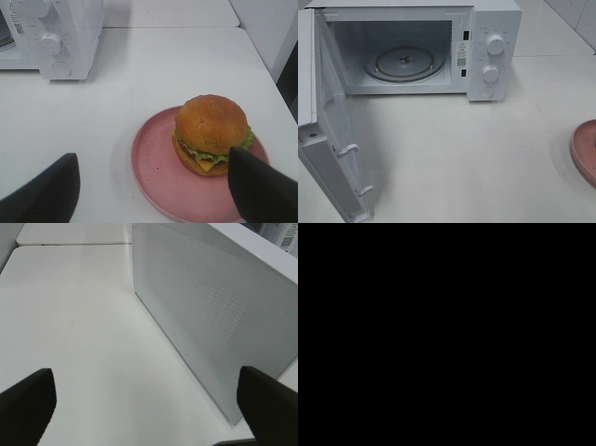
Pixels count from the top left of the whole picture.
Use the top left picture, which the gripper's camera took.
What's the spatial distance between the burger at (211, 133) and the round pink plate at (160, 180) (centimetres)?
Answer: 11.1 cm
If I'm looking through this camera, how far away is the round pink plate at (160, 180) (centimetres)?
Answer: 38.2 cm
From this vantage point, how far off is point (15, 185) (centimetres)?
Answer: 38.5 cm
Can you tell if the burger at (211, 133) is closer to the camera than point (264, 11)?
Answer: yes
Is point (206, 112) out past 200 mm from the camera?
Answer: yes
